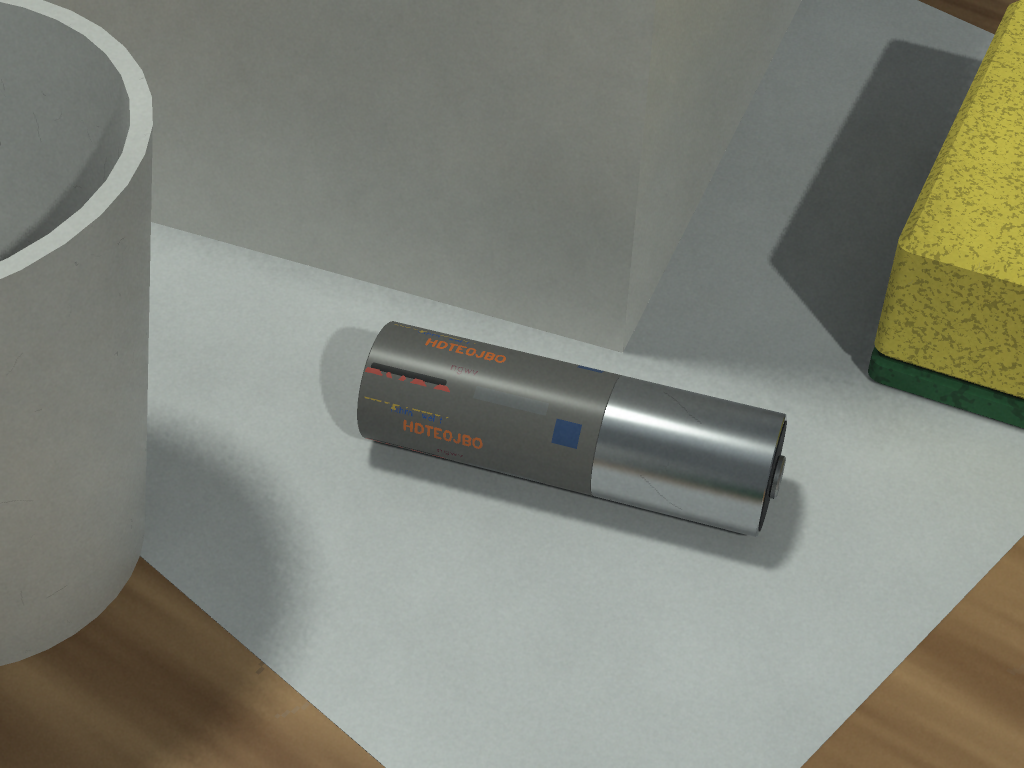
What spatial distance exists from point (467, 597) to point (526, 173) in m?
0.08

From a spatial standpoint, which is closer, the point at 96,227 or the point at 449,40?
the point at 96,227

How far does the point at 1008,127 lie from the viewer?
0.31m

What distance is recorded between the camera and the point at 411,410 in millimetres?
280

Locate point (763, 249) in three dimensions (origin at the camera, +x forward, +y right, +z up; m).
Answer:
(0.336, 0.051, 0.027)

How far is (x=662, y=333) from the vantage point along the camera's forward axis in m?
0.32

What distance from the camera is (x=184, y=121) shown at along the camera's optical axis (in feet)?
1.04

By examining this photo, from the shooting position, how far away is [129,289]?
0.745 feet

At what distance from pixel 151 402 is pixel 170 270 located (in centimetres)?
3.7

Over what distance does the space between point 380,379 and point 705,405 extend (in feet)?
0.18

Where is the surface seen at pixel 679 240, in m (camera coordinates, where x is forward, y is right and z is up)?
(0.337, 0.034, 0.029)

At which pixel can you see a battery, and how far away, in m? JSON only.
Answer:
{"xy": [573, 427], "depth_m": 0.274}

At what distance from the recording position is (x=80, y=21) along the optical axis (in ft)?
0.79

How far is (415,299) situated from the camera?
323 millimetres

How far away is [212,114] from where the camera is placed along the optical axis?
312mm

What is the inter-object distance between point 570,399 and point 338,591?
4.9 cm

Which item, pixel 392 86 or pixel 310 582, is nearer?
pixel 310 582

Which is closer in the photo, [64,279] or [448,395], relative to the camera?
[64,279]
